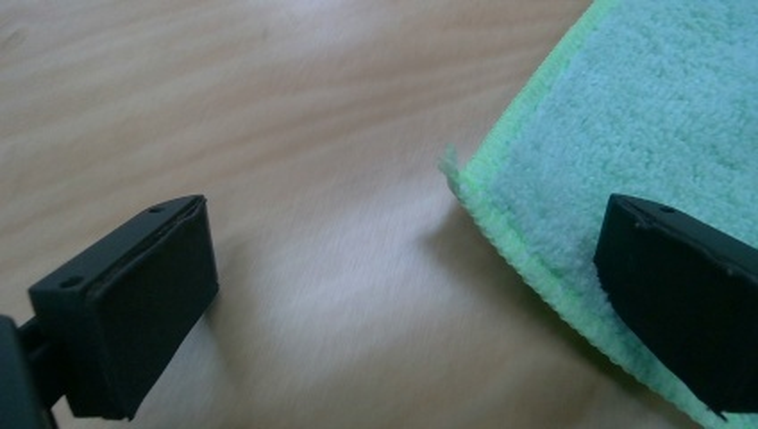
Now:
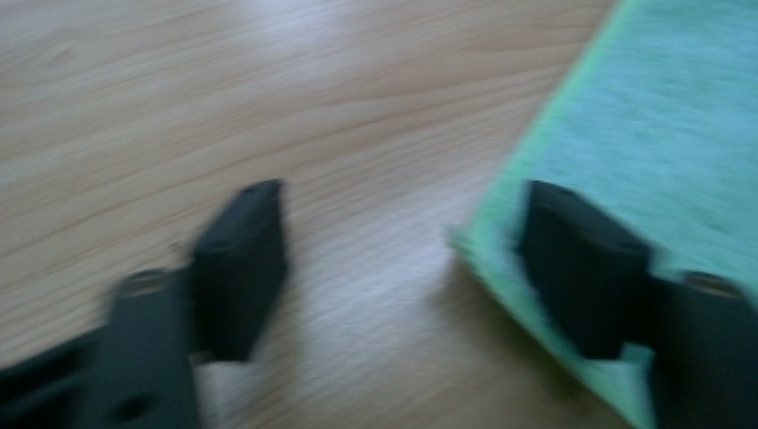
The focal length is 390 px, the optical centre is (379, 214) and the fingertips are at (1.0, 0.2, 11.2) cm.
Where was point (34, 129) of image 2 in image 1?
out of view
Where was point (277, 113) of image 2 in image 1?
[239, 101]
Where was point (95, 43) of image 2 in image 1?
[49, 24]
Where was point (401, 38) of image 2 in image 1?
[379, 14]
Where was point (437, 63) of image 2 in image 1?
[416, 42]
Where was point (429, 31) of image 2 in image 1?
[411, 5]
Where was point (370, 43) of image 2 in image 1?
[344, 20]
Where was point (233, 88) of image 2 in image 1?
[194, 73]
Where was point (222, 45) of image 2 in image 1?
[186, 24]
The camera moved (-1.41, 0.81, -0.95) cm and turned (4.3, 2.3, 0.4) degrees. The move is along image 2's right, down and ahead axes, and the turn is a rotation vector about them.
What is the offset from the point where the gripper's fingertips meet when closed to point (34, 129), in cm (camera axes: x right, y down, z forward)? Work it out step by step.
Match in image 1: out of view, so can't triangulate
Estimated depth ≈ 12.4 cm
Right of the camera = (x - centre x) * depth / focal length = (34 - 379) * 12.4 / 390 = -11.0 cm
Down from the camera = (y - centre y) * depth / focal length = (129 - 214) * 12.4 / 390 = -2.7 cm
From the fingertips = (right, down, depth) - fingertips = (-11.0, -2.7, 12.4) - (1.0, 0.2, 11.2) = (-12.0, -2.9, 1.2) cm
Is that point where the fingertips would close? no
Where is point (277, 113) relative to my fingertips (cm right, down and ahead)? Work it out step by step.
Match in image 1: (239, 101)
Lens distortion: small
Without the rotation = (239, 101) rotated by (-4.3, -2.3, -0.4) degrees = (223, 132)
Parallax in x = 223 - 277 = -54 px
Pixels from centre = 223 - 379 = -156 px
Depth = (focal length * move right - pixels from centre * move ahead) / parallax = (390 * (-1.41) - (-156) * (-0.95)) / (-54) = (-549.9 - 148.2) / (-54) = -698.1 / (-54) = 12.9 cm
Right of the camera = (x - centre x) * depth / focal length = (277 - 379) * 12.9 / 390 = -3.4 cm
Down from the camera = (y - centre y) * depth / focal length = (113 - 214) * 12.9 / 390 = -3.3 cm
From the fingertips = (right, down, depth) - fingertips = (-3.4, -3.3, 12.9) - (1.0, 0.2, 11.2) = (-4.4, -3.5, 1.7) cm
Is that point where the fingertips would close? no
